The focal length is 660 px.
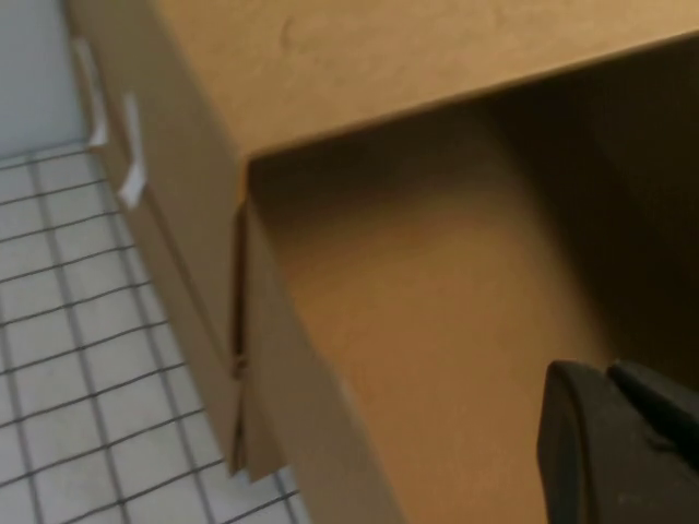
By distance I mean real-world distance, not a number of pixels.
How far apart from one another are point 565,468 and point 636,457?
20mm

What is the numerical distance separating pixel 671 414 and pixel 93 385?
445 mm

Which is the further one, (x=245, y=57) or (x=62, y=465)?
(x=62, y=465)

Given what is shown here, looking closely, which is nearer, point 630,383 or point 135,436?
point 630,383

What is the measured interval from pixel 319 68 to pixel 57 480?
32.3 centimetres

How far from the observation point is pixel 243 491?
0.438 m

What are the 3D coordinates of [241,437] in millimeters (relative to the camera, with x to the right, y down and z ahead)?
(-64, 99, 391)

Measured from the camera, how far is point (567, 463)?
10.2 cm

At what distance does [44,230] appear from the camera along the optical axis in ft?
1.807

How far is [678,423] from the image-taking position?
0.093 meters

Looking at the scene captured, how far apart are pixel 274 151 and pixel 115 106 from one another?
0.729 feet

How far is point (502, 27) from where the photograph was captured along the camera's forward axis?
0.300m

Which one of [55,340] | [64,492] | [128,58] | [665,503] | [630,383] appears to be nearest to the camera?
[665,503]

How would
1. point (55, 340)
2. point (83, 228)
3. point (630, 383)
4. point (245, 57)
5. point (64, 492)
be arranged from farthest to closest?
point (83, 228)
point (55, 340)
point (64, 492)
point (245, 57)
point (630, 383)

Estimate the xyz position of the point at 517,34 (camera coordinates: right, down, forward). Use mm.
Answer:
(74, -105, 299)

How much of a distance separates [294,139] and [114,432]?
0.299m

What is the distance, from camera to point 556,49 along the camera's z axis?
29.6cm

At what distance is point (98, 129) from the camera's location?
0.491 meters

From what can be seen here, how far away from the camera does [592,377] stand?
0.109 m

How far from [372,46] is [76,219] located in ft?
1.222

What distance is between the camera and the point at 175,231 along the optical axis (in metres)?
0.357

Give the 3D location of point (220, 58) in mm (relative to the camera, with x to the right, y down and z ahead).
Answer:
(-52, -83, 263)
